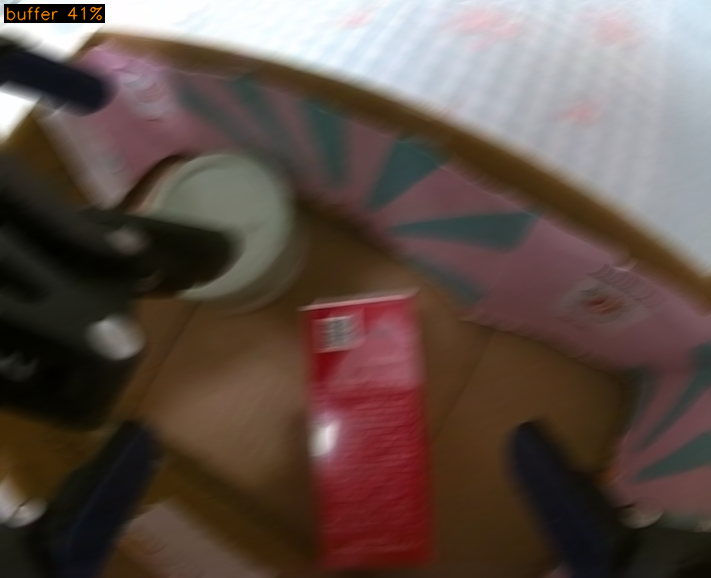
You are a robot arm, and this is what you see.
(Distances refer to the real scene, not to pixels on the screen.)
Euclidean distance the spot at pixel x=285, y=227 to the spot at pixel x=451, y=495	13 centimetres.
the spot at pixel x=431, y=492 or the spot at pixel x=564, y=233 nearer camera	The spot at pixel x=564, y=233.
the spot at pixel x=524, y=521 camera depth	15 centimetres.
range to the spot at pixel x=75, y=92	13 centimetres.
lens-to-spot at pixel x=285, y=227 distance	16 centimetres.
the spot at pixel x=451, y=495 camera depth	15 centimetres.
